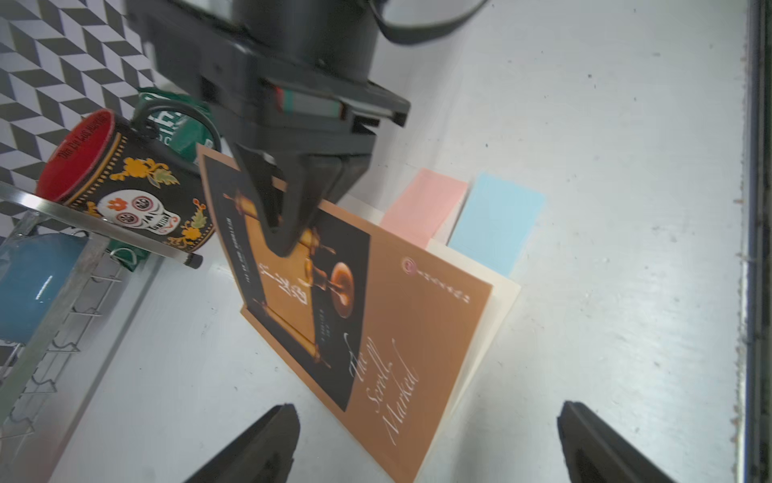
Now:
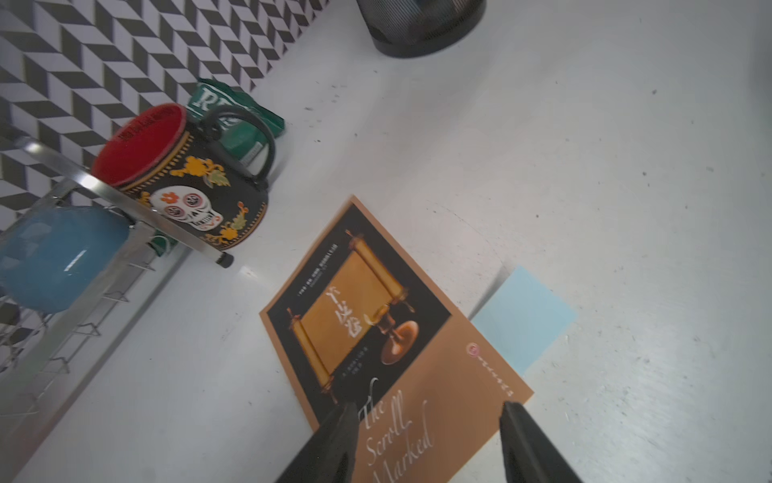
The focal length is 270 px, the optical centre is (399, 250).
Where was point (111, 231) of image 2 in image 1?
[73, 251]
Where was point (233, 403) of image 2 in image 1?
[219, 391]
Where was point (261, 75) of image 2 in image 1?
hidden
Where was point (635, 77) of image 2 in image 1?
out of view
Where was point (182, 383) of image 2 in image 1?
[172, 384]
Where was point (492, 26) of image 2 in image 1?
out of view
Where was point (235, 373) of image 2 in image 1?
[218, 364]
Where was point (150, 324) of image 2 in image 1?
[136, 337]
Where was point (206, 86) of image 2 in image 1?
[146, 93]
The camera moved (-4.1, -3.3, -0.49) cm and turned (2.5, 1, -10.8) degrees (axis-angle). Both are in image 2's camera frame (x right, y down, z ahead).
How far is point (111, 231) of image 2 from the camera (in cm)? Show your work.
In image 1: (73, 251)
Lens distortion: small
Without the rotation = (73, 251) rotated by (-2.5, -1, 10.8) degrees = (67, 200)
Disparity in x = 67 − 111 = -44 px
Pixels from centre = 67 − 399 = -332 px
Depth = (focal length × move right − pixels from centre × move ahead) / disparity = (270 × (-4.1) − (-332) × (-0.49)) / (-44) = (-1107 − 162.68) / (-44) = -1269.68 / (-44) = 28.9 cm
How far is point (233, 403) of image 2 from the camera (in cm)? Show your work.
In image 1: (219, 391)
Lens distortion: small, but non-square pixels can throw off triangulation
Depth ≈ 25.5 cm
